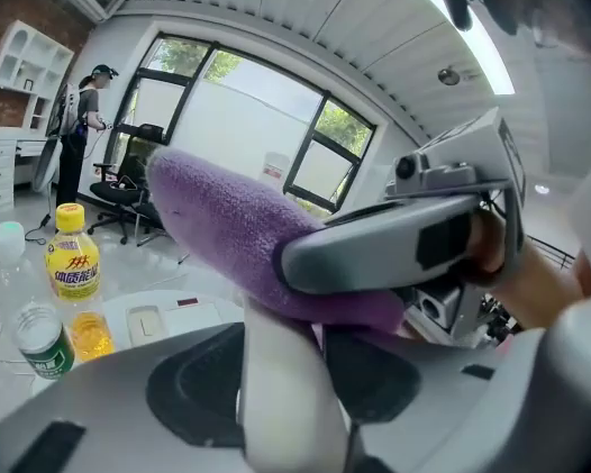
- I'd like the distance from the camera to point [292, 120].
- 6.8ft.
- If you stretched a string from point [332, 114] straight to point [239, 157], how long would it be?
- 4.9ft.
- Depth of point [332, 114] from the viewer?
- 7.1ft.
